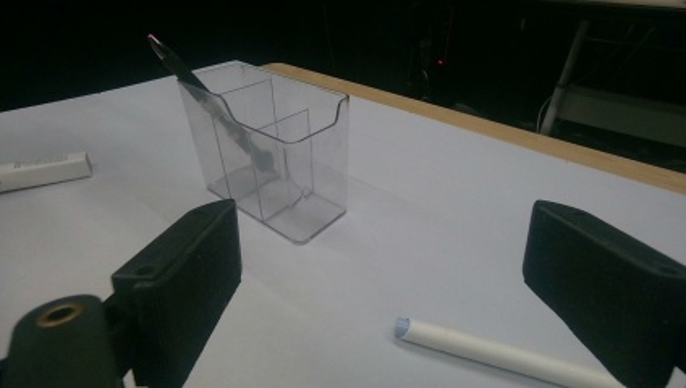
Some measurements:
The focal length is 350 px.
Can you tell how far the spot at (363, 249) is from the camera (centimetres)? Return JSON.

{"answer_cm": 26.3}

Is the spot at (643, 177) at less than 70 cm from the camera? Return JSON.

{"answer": true}

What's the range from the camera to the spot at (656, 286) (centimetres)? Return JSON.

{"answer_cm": 6.0}

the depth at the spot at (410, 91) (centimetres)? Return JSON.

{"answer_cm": 196.8}

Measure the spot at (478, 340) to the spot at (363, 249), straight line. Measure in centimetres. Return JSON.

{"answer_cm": 10.1}

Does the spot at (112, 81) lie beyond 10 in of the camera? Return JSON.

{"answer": true}

